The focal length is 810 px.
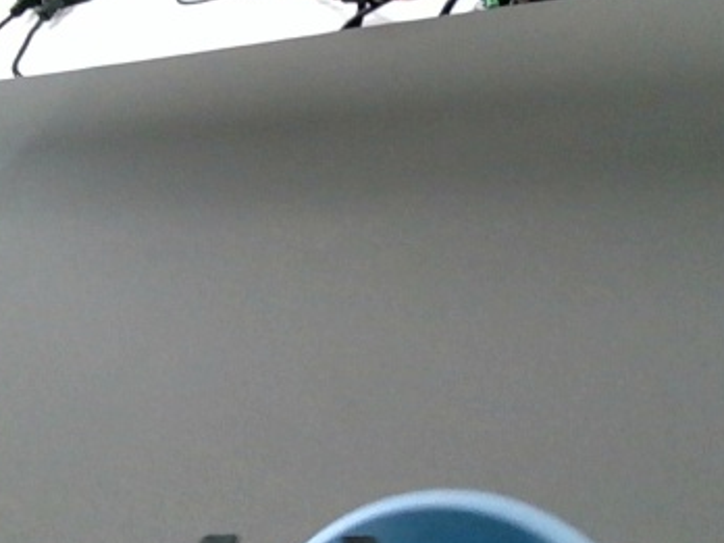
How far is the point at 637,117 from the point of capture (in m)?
0.44

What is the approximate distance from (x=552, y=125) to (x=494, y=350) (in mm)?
165

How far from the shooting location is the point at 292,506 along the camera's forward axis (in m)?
0.31

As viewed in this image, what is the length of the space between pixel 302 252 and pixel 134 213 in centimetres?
13.5

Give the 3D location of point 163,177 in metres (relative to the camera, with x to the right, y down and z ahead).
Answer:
(-0.128, -0.060, 0.520)

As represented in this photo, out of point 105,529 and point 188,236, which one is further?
point 188,236

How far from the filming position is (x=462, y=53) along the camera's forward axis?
537mm

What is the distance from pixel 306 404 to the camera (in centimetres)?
34.7

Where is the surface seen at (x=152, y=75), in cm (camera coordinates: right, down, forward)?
(-16.6, -15.5, 64.3)

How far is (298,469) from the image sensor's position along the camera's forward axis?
0.32 m

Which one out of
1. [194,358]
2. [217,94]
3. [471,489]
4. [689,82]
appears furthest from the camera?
[217,94]

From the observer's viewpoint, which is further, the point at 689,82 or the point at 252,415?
the point at 689,82

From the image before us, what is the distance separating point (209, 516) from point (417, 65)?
1.111 feet

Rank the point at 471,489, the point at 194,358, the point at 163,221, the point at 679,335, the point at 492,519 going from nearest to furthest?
the point at 492,519 < the point at 471,489 < the point at 679,335 < the point at 194,358 < the point at 163,221

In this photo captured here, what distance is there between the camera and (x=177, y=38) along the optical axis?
0.77 metres

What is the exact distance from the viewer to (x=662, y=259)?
1.173ft

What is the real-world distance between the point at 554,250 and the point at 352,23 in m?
0.39

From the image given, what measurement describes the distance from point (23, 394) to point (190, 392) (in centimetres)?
9.6

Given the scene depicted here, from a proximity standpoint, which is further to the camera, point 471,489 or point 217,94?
point 217,94

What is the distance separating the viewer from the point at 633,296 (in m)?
0.35

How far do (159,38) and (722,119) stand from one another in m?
0.55

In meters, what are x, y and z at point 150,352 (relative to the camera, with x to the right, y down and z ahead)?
(-0.105, 0.041, 0.398)

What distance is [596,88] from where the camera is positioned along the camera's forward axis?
1.537ft
